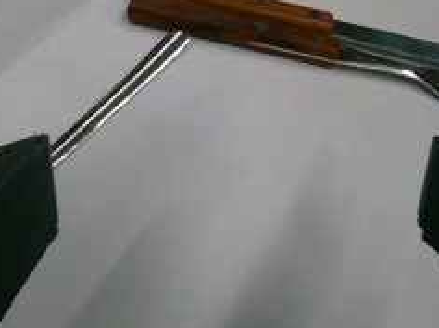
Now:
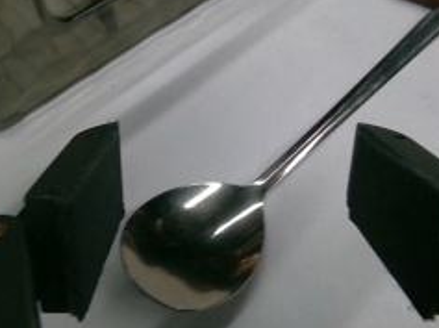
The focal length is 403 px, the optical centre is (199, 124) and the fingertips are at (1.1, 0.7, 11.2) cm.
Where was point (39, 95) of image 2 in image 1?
out of view
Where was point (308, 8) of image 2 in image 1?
[34, 50]
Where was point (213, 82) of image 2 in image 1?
out of view
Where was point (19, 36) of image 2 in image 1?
out of view
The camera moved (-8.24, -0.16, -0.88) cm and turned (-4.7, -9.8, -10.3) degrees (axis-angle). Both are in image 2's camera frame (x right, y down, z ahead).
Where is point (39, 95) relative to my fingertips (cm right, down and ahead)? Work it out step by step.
Same point in image 1: out of view, so can't triangulate
Estimated depth ≈ 14.1 cm
Right of the camera = (x - centre x) * depth / focal length = (39 - 199) * 14.1 / 403 = -5.6 cm
Down from the camera = (y - centre y) * depth / focal length = (95 - 124) * 14.1 / 403 = -1.0 cm
From the fingertips = (right, down, depth) - fingertips = (-5.6, -1.0, 14.1) - (1.1, 0.7, 11.2) = (-6.7, -1.7, 2.9) cm
Would the fingertips close on that exact spot? no
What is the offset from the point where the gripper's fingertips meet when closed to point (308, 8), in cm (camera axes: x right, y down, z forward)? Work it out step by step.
Same point in image 1: (34, 50)
Lens distortion: small
Corrected for the turn = (34, 50) rotated by (4.7, 9.8, 10.3) degrees = (125, -2)
Shift in x = 125 - 308 = -183 px
Pixels from centre = 125 - 199 = -74 px
Depth = (focal length * move right - pixels from centre * move ahead) / shift = (403 * (-8.24) - (-74) * (-0.88)) / (-183) = (-3320.72 - 65.12) / (-183) = -3385.84 / (-183) = 18.5 cm
Right of the camera = (x - centre x) * depth / focal length = (308 - 199) * 18.5 / 403 = 5.0 cm
Down from the camera = (y - centre y) * depth / focal length = (8 - 124) * 18.5 / 403 = -5.3 cm
From the fingertips = (right, down, depth) - fingertips = (5.0, -5.3, 18.5) - (1.1, 0.7, 11.2) = (3.9, -6.0, 7.3) cm
Would the fingertips close on that exact spot? no
